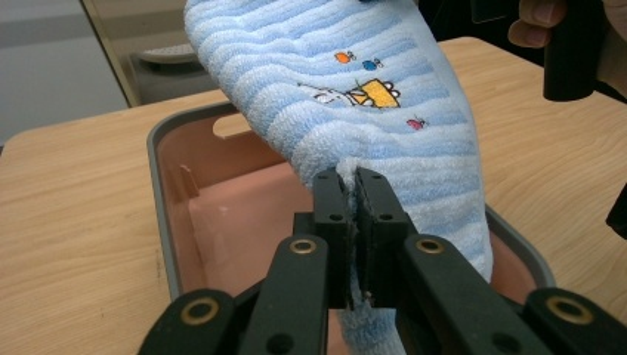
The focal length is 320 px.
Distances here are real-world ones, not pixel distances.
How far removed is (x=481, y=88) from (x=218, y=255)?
0.461 metres

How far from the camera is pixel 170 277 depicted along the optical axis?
0.559 feet

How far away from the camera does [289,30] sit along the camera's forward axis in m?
0.187

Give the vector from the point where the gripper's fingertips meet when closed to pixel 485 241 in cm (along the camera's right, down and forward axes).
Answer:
(7.7, 2.5, 4.8)

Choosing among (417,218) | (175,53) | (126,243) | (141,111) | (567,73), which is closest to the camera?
(417,218)

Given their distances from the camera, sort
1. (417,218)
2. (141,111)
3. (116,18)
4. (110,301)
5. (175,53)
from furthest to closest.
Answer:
(175,53)
(116,18)
(141,111)
(110,301)
(417,218)

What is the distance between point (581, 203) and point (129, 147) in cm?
51.1

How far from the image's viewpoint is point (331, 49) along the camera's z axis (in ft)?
0.608

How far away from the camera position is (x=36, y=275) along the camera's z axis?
0.269 m

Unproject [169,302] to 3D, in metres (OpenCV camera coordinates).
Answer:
(-0.114, 0.099, 0.252)

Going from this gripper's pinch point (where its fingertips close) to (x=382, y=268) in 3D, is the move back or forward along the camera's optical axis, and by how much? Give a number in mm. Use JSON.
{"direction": "back", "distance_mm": 34}

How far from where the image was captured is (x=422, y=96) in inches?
6.96

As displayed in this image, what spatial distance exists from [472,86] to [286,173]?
34.7 centimetres

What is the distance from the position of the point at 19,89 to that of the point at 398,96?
4.710 feet

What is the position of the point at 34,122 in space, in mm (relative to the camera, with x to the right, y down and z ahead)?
(-1042, -208, 1188)

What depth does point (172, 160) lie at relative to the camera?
11.40 inches

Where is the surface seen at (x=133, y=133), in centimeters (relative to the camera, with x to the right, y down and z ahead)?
(-23.2, -5.7, 41.2)

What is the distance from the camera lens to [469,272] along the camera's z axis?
0.203 ft

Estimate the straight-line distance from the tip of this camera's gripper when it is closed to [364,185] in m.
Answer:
0.020

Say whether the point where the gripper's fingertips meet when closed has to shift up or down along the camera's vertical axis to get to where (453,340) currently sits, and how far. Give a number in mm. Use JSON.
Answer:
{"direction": "down", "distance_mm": 18}

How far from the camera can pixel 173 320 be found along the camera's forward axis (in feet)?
0.176

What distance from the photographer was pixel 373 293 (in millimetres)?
82

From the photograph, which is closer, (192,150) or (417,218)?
(417,218)

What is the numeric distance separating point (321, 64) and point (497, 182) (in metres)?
0.270

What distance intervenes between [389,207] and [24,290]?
1.051ft

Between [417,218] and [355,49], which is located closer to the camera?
[417,218]

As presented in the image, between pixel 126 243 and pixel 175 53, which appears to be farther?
pixel 175 53
